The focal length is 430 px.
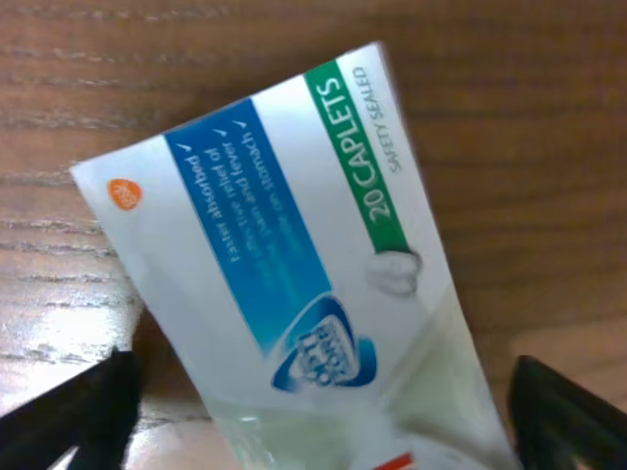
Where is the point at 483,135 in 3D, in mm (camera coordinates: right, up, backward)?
(39, 23, -95)

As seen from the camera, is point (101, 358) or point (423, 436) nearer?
point (423, 436)

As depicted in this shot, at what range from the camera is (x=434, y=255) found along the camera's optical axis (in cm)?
7.1

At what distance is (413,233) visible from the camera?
0.069 meters

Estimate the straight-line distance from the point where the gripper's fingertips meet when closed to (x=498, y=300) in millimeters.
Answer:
48

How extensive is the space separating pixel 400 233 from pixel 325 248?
0.012m

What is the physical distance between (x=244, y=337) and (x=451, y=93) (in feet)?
0.221

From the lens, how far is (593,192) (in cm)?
10.0

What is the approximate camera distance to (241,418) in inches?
2.87

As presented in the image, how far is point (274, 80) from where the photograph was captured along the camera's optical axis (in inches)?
3.47

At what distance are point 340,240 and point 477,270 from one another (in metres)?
0.049

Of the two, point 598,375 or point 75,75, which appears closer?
point 75,75

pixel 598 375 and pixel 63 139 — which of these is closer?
pixel 63 139

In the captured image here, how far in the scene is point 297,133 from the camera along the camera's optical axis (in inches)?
2.57

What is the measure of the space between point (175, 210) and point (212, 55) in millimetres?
39

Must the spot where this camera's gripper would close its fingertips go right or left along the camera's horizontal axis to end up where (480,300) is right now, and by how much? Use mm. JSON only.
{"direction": "right", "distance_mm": 39}

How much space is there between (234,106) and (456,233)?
6.0 cm

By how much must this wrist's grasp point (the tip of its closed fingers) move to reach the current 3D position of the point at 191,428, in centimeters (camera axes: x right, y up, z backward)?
(-3.2, -1.3, -0.9)

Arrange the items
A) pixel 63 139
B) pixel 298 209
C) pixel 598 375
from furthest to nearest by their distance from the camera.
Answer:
pixel 598 375, pixel 63 139, pixel 298 209

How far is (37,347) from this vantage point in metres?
0.096

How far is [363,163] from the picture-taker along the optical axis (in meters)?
0.067

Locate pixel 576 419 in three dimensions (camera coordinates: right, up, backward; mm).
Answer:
(44, -31, -70)

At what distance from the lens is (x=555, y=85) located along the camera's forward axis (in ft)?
0.308

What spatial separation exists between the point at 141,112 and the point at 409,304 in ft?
0.215

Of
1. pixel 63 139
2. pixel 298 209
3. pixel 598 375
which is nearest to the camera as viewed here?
pixel 298 209

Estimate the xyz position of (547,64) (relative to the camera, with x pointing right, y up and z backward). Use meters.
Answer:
(0.052, 0.038, -0.093)
